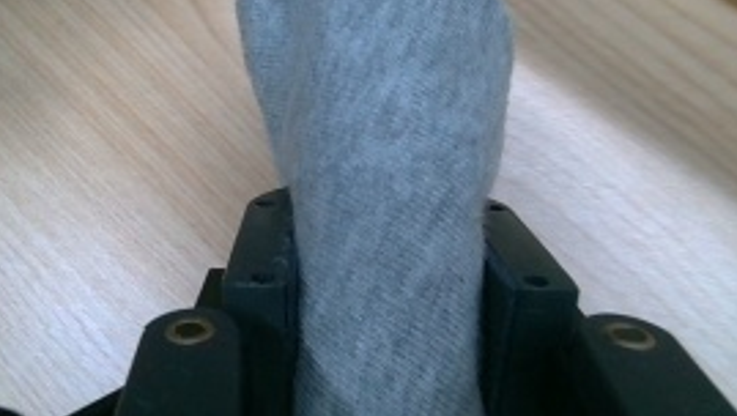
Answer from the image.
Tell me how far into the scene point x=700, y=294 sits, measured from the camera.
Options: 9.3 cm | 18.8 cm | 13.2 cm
13.2 cm
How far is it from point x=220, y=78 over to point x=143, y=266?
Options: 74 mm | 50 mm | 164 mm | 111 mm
50 mm
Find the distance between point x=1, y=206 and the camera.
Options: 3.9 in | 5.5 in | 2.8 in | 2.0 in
5.5 in
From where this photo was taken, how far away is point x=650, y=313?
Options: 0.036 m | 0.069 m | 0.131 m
0.131 m
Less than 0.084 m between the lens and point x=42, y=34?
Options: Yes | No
No
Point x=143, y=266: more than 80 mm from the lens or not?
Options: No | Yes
Yes
